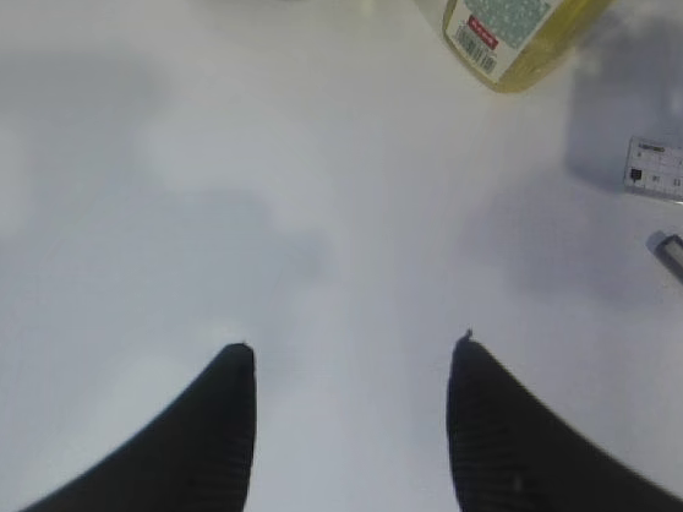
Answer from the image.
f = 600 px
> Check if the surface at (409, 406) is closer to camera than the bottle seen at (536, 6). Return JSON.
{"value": false}
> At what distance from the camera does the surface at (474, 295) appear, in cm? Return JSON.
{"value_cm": 29.2}
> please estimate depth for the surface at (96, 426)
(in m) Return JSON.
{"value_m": 0.279}
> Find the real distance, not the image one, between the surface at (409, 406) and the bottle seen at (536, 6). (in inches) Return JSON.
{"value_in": 7.1}
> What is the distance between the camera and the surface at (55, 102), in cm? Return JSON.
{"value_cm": 29.9}
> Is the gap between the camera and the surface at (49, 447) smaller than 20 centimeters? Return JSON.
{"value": false}
